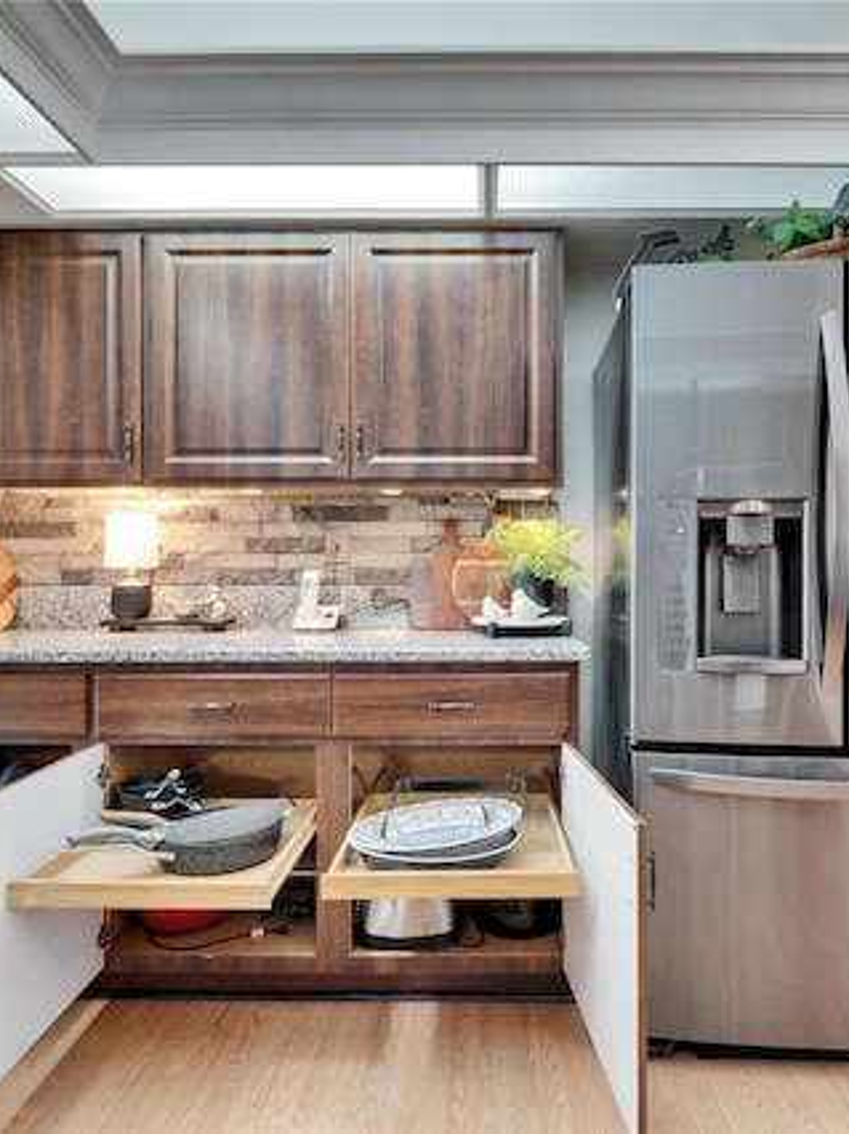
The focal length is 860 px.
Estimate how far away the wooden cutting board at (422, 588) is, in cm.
274.2
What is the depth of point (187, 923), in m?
2.270
